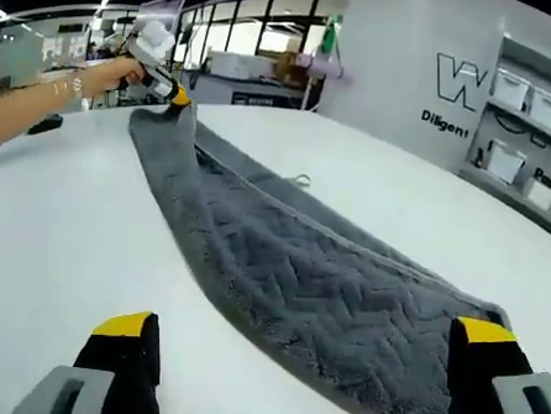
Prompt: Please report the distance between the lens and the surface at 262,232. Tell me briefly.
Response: The surface at 262,232 has a depth from the camera of 9.5 inches.

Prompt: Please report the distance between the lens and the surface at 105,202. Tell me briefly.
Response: The surface at 105,202 has a depth from the camera of 9.5 inches.

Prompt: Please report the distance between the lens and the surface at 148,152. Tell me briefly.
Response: The surface at 148,152 has a depth from the camera of 14.1 inches.

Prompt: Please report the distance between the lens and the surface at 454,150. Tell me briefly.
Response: The surface at 454,150 has a depth from the camera of 80.2 inches.

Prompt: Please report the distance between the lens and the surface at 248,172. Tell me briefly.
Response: The surface at 248,172 has a depth from the camera of 14.6 inches.

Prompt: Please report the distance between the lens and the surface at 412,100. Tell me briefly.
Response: The surface at 412,100 has a depth from the camera of 86.5 inches.

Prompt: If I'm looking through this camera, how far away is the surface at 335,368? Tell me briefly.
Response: The surface at 335,368 lies at roughly 5.3 inches from the camera.

